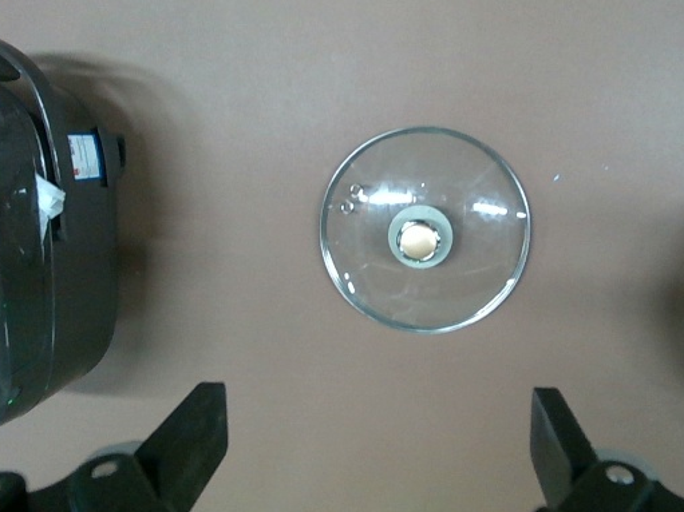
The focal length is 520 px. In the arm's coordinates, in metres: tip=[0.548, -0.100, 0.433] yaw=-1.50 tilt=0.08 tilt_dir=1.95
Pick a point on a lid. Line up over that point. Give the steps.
Lid: pixel (424, 227)
Spot straight below the gripper: (429, 238)
Error right in the image ≈ -0.005 m
Error up in the image ≈ 0.010 m
Image right, in the arm's axes = (cos(yaw), sin(yaw)) = (cos(-1.50), sin(-1.50)) = (0.071, -0.997)
Image up, in the arm's axes = (-sin(yaw), cos(yaw)) = (0.997, 0.071)
Move = error right * image right + error up * image up = -0.005 * (0.071, -0.997) + 0.010 * (0.997, 0.071) = (0.010, 0.006) m
Target = tip + move = (0.548, -0.100) + (0.010, 0.006) = (0.558, -0.094) m
Distance to move = sqrt(0.010^2 + 0.006^2) = 0.012 m
Lined up already (within 0.02 m)? 0.012 < 0.02, so yes
